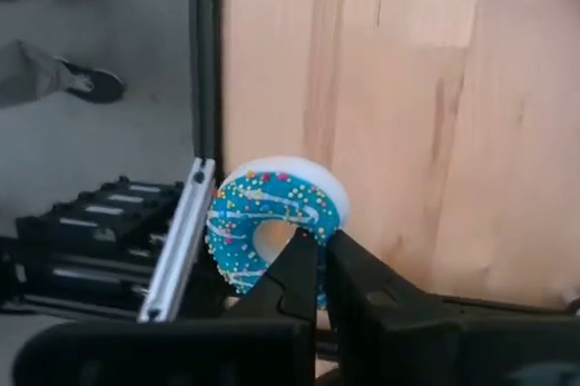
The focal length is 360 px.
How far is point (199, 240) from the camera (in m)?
0.315
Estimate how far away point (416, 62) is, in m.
0.272
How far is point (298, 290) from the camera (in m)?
0.066
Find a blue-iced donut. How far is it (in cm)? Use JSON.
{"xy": [281, 189], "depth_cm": 9.6}
